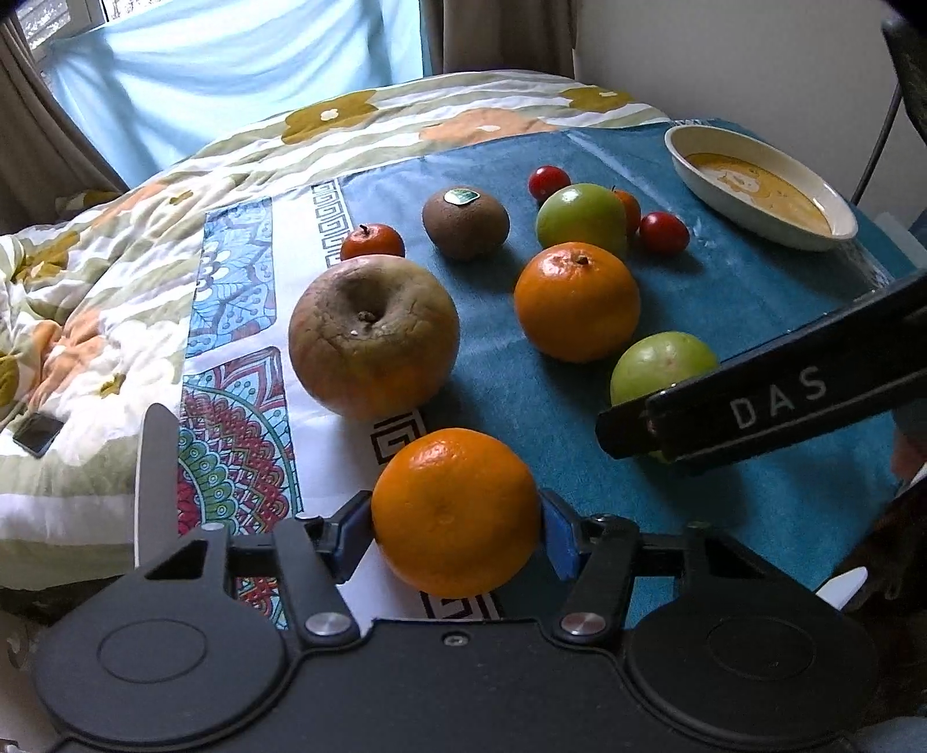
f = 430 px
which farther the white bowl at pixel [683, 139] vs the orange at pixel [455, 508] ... The white bowl
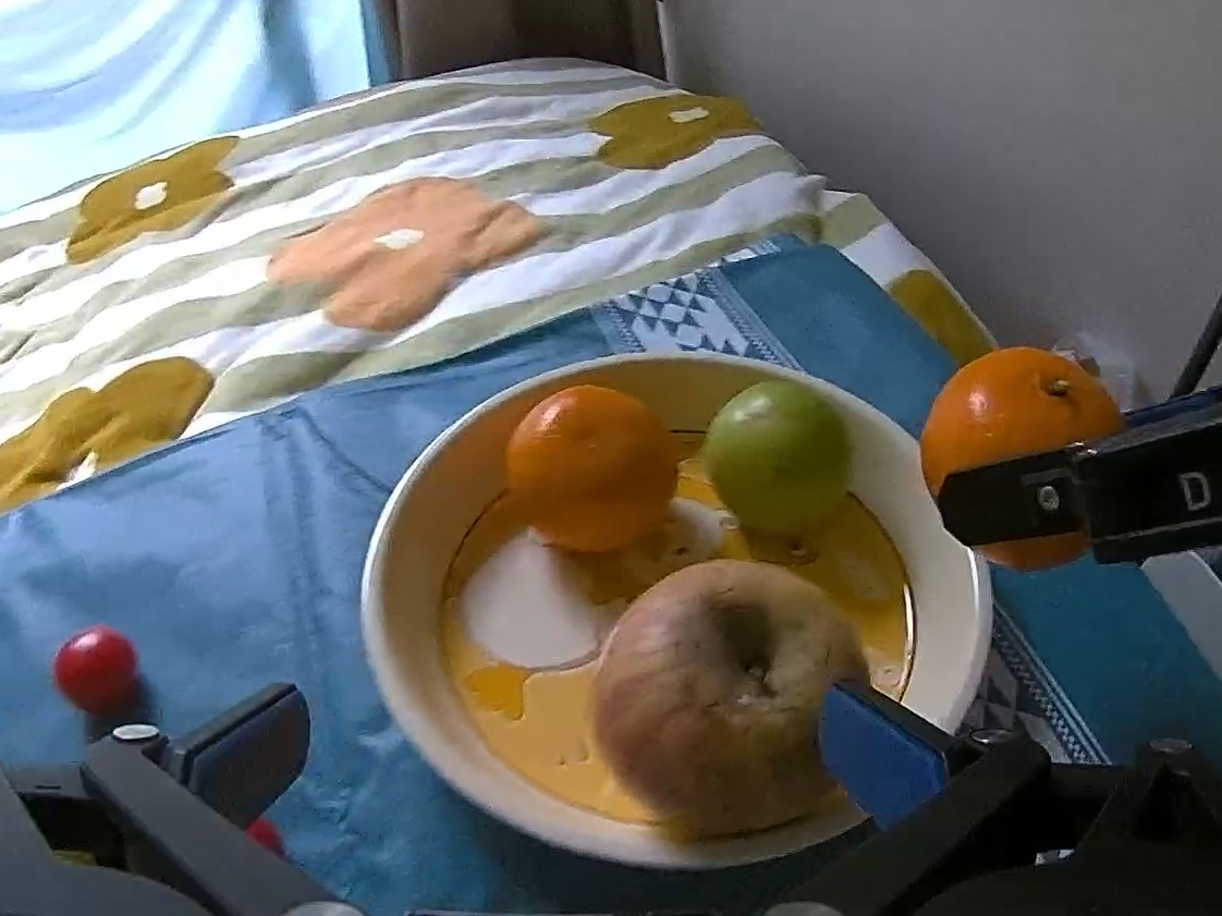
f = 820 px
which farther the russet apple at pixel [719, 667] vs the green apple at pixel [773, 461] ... The green apple
